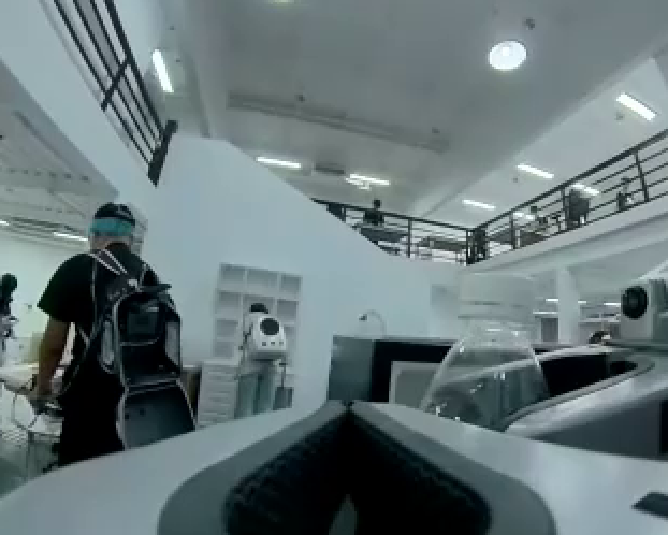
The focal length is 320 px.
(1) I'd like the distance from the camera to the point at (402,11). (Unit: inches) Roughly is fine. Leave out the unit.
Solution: 153
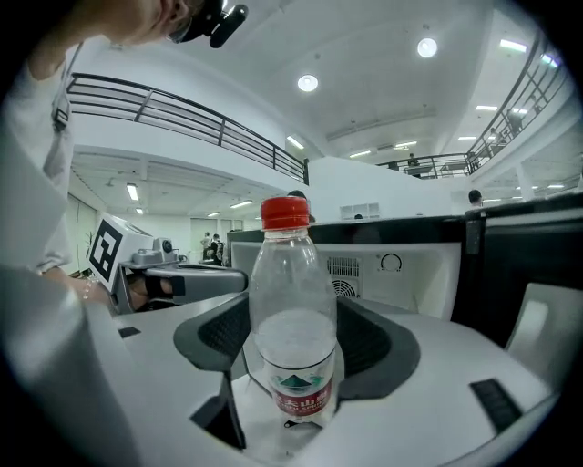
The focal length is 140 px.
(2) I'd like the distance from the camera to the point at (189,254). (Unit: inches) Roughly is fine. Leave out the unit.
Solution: 221
